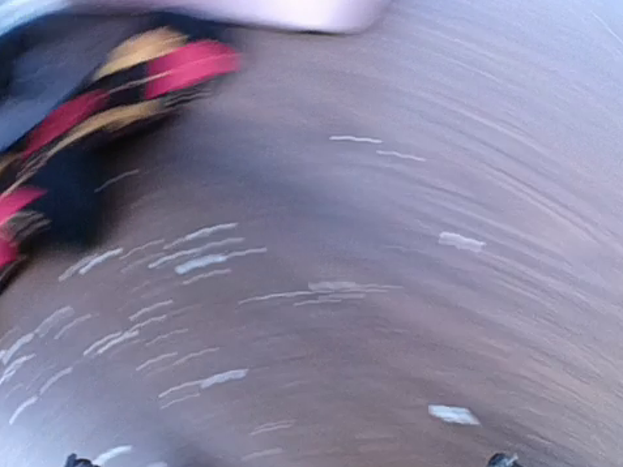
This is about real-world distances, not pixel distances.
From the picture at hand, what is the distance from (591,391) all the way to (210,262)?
0.496ft

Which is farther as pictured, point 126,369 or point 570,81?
point 570,81

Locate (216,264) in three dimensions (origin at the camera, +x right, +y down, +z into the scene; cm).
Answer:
(-3.5, 1.1, 16.2)

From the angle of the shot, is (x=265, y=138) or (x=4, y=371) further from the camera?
(x=265, y=138)

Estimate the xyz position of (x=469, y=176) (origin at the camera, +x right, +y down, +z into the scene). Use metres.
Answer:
(0.071, -0.026, 0.189)

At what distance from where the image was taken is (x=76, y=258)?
162mm

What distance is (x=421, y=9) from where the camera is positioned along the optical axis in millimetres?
279

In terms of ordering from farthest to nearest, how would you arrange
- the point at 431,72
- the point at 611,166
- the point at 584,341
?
the point at 431,72 → the point at 611,166 → the point at 584,341

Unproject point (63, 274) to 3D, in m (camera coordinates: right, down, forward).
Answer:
(-0.099, 0.016, 0.158)

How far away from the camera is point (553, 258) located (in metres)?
0.166

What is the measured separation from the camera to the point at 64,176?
0.536 feet

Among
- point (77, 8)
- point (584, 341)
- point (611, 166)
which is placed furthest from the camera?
point (77, 8)

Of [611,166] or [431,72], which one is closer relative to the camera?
[611,166]

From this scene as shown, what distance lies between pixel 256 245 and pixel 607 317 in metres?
0.146

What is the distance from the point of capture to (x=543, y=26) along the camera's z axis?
0.922 feet

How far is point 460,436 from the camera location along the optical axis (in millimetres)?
127

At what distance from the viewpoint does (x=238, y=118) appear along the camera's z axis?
20.7 centimetres

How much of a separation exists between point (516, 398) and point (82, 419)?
0.148m

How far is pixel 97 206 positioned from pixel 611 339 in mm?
220

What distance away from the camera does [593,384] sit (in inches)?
5.33

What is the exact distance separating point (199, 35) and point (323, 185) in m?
0.121

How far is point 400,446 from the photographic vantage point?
0.126 metres

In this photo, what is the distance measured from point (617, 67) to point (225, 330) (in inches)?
12.68
